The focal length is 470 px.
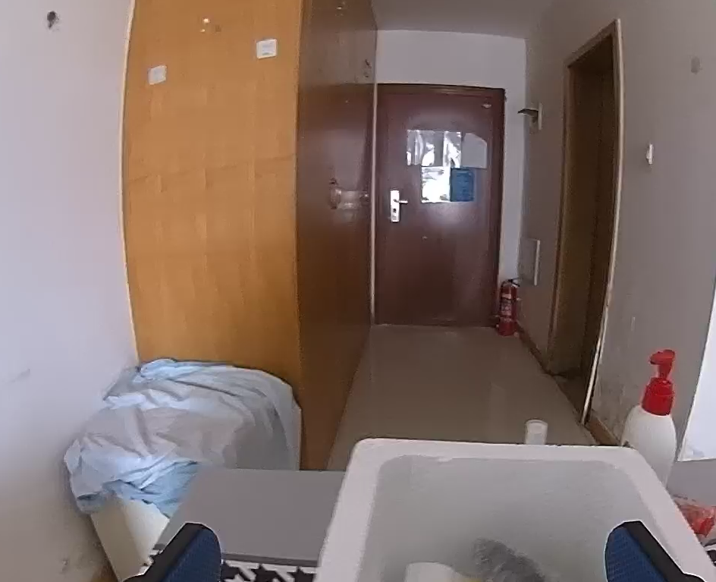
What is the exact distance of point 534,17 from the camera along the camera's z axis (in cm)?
292.8

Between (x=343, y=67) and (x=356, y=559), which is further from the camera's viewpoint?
(x=343, y=67)

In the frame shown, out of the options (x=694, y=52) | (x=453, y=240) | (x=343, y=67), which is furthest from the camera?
(x=453, y=240)

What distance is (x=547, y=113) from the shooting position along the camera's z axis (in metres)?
2.924

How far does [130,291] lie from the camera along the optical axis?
4.719 ft

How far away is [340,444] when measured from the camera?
2.010m

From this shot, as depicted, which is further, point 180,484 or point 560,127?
point 560,127

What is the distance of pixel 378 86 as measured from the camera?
3634 millimetres

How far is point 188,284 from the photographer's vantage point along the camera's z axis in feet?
4.641

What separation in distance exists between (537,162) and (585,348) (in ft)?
4.754

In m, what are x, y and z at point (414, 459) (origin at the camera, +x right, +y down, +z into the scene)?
(0.032, 0.096, 0.255)

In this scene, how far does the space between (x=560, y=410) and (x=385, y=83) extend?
2865mm

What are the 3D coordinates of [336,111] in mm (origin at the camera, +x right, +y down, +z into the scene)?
(-109, -794, 1955)

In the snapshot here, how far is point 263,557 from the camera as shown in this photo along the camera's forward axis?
14.66 inches

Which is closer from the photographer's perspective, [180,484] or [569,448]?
[569,448]

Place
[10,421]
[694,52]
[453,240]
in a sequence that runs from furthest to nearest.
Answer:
1. [453,240]
2. [694,52]
3. [10,421]

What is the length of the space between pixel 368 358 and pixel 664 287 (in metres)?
2.059

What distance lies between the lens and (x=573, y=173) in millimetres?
2526

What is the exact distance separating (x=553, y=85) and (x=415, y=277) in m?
1.914

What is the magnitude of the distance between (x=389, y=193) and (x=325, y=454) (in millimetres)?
2486

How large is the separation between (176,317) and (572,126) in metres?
2.360

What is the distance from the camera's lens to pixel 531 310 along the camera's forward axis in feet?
10.628

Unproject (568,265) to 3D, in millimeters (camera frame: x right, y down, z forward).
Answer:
(1258, -191, 2635)
